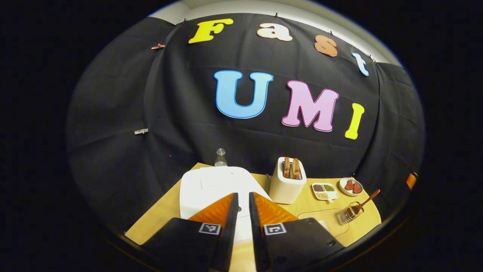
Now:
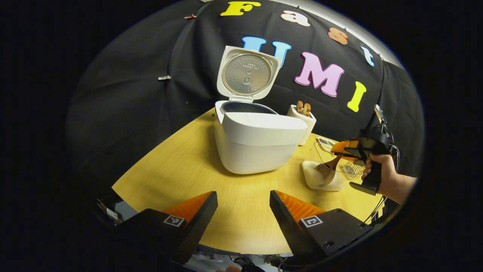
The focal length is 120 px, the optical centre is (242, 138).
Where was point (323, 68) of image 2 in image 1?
[315, 99]
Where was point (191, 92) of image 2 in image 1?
[171, 146]
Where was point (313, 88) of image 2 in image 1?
[305, 127]
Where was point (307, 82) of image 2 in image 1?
[296, 122]
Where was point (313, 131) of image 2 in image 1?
[308, 173]
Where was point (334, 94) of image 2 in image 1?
[329, 128]
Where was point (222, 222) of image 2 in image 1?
out of view
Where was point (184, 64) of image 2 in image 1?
[159, 114]
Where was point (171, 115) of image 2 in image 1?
[157, 167]
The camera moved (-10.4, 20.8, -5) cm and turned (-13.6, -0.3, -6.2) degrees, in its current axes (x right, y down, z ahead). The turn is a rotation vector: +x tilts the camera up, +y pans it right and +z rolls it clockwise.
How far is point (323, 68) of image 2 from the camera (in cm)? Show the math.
Match in image 1: (315, 99)
Lens distortion: too large to triangulate
Depth by eye ≈ 54.7 cm
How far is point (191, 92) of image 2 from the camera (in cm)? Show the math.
Match in image 1: (171, 146)
Lens distortion: too large to triangulate
Depth by eye ≈ 74.9 cm
